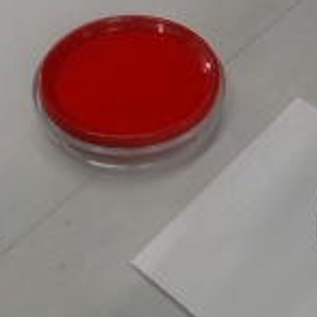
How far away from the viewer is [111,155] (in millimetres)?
180

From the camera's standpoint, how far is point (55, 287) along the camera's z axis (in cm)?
15.6

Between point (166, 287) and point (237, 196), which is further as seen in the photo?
point (237, 196)

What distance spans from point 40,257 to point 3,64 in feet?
0.35

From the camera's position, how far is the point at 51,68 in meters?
0.20

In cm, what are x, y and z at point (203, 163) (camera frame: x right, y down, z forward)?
(1.7, 0.3, 19.0)

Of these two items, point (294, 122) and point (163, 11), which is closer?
point (294, 122)

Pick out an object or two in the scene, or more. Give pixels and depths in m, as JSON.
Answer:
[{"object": "round red dish", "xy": [131, 87], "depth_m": 0.198}]

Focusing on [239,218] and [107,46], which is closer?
[239,218]

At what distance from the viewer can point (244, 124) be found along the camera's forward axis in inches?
8.00

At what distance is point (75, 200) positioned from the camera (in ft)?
0.58

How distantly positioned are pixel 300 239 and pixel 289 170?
0.102 ft

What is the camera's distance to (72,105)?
19.2cm

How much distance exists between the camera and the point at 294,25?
0.24m

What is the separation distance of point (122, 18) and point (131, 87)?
0.04 meters

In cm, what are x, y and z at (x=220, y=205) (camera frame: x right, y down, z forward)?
(2.3, 1.8, 17.8)

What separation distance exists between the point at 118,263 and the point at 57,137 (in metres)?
0.06

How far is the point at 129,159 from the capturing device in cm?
18.9
